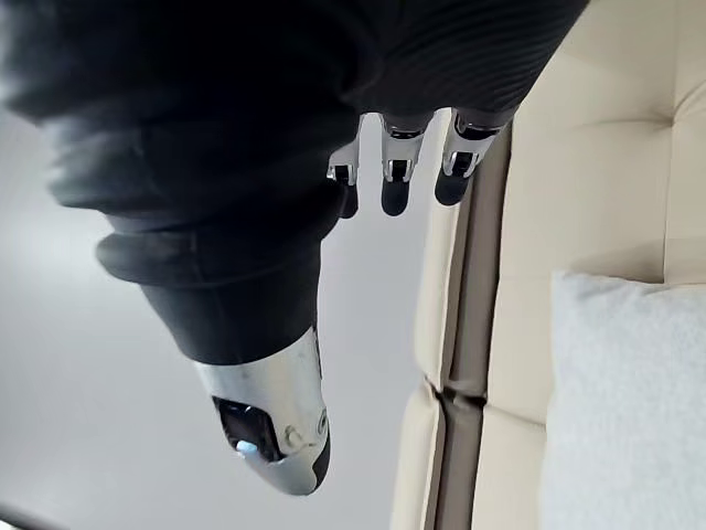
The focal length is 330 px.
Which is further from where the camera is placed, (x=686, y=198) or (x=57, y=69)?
(x=686, y=198)

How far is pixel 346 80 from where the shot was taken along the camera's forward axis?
5.4 centimetres

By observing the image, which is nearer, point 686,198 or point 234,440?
point 234,440

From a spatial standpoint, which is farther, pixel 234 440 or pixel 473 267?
pixel 473 267

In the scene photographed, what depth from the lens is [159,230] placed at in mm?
54

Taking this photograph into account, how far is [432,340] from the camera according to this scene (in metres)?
0.640

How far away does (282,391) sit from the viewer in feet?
0.227

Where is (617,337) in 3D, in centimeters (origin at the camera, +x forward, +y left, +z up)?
(37.0, -30.5, -6.6)

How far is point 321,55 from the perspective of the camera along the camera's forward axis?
0.047 metres

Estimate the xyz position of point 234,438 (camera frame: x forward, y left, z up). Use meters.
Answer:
(0.072, 0.024, -0.035)

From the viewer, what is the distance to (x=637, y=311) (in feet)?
1.213

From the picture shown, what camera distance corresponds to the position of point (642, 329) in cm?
35.5

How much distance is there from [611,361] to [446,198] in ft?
1.087

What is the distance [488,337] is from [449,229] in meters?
0.214

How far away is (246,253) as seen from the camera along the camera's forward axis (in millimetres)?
55

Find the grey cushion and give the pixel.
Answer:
(629, 410)

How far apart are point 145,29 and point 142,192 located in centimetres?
2.1
